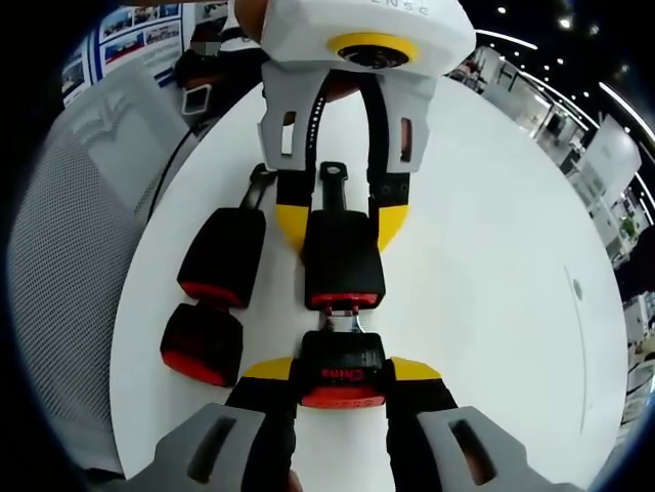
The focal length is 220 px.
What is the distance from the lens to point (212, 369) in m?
0.099

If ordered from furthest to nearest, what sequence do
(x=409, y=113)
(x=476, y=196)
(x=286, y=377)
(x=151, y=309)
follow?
1. (x=476, y=196)
2. (x=151, y=309)
3. (x=409, y=113)
4. (x=286, y=377)

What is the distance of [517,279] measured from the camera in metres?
0.187

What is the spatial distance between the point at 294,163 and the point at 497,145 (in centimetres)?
58.1

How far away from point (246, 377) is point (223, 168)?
0.769 feet

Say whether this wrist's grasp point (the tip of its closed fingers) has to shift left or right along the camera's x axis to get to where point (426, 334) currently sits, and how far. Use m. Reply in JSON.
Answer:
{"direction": "right", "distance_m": 0.068}

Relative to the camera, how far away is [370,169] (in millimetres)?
140

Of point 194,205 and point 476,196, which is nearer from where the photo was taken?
point 194,205

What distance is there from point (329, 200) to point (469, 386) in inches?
7.95

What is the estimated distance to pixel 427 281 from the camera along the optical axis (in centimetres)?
17.5

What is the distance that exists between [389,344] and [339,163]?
18.6 cm

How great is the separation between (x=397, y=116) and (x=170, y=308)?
21.5 centimetres

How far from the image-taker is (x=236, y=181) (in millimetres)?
213

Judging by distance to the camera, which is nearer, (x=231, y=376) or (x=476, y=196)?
(x=231, y=376)

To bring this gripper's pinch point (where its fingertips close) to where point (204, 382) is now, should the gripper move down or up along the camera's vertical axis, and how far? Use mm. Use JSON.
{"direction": "down", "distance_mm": 29}

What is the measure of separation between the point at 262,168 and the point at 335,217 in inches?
4.61

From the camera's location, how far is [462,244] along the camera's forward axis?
0.201 meters

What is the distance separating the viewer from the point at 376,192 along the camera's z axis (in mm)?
142

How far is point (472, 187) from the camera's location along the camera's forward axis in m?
0.259

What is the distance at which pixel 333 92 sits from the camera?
118 millimetres

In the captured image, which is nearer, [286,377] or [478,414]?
[478,414]

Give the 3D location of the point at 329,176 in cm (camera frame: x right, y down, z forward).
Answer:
(-0.5, -7.8, 20.7)

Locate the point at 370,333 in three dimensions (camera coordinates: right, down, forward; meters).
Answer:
(0.023, 0.048, 0.126)

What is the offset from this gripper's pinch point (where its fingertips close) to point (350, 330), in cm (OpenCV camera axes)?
(0.7, -1.2, 1.3)

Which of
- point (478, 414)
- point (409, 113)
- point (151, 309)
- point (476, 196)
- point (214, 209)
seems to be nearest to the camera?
point (478, 414)

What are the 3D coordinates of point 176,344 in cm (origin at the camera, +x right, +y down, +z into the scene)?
(-9.5, 5.4, 9.8)

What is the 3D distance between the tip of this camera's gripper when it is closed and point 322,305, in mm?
35
